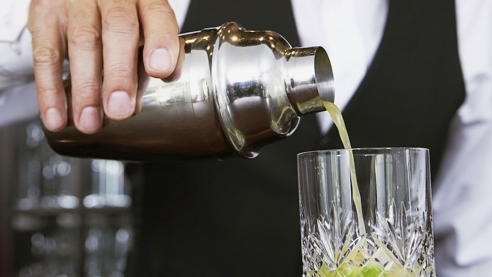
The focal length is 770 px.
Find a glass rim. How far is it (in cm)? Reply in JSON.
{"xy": [360, 150], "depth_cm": 44.6}
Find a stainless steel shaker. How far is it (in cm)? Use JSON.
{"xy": [213, 101], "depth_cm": 50.2}
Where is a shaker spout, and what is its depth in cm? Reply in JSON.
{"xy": [309, 79], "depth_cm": 49.2}
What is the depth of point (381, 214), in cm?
45.1
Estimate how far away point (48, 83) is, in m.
0.551
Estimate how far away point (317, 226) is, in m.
0.470
